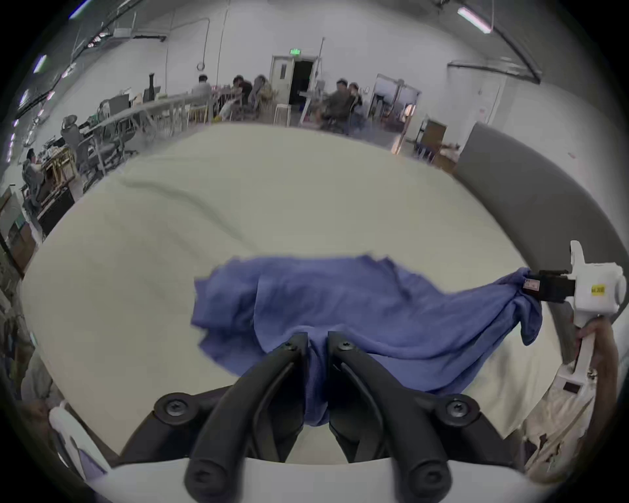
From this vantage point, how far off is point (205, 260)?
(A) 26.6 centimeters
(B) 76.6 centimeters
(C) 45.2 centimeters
(A) 26.6 centimeters
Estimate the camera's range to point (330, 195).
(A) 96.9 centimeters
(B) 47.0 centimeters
(B) 47.0 centimeters
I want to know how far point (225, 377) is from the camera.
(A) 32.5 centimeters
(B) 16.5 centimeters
(B) 16.5 centimeters
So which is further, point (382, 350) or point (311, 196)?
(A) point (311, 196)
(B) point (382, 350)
(A) point (311, 196)
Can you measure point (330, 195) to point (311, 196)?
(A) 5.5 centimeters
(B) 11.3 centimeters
(A) 5.5 centimeters
